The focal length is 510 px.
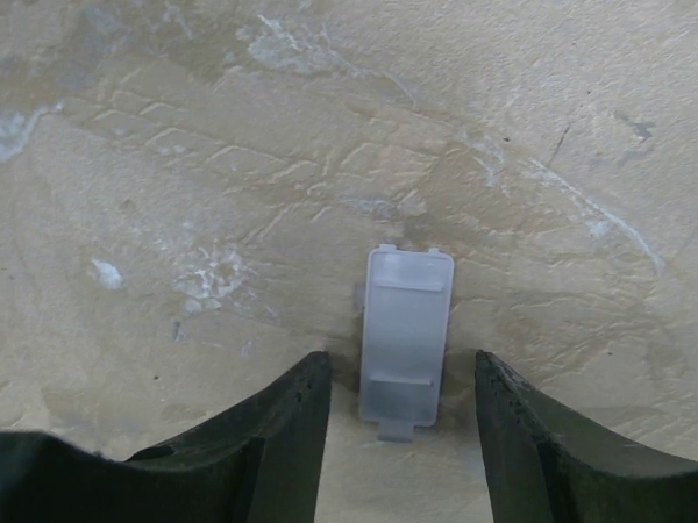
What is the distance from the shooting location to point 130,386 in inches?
6.59

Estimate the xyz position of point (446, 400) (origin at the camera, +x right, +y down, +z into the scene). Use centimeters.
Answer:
(3.0, 4.3, 15.4)

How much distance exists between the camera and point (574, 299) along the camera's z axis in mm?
140

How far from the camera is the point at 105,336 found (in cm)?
16.3

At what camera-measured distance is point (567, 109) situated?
12.6cm

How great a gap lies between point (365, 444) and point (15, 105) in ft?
0.456

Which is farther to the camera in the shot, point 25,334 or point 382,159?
point 25,334

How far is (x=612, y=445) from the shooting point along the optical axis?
0.073 m

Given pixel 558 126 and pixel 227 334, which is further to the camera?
pixel 227 334

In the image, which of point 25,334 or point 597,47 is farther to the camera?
point 25,334

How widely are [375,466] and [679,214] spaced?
0.395ft

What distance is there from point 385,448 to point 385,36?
0.400 feet

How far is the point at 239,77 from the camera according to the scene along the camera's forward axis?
13.6 centimetres

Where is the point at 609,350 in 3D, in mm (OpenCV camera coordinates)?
(78, 27, 142)

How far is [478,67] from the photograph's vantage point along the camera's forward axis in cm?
12.7

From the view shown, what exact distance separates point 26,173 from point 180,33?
2.36 inches

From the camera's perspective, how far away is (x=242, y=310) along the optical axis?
0.155 m

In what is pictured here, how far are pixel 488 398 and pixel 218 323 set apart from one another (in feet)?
0.272

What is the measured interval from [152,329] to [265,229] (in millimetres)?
49

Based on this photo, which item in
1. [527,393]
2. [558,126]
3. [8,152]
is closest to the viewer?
[527,393]

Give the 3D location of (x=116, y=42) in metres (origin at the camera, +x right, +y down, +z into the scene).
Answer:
(-0.059, -0.056, 0.138)

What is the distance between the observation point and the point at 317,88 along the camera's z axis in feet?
0.439

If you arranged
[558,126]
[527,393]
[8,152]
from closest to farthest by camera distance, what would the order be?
[527,393], [558,126], [8,152]
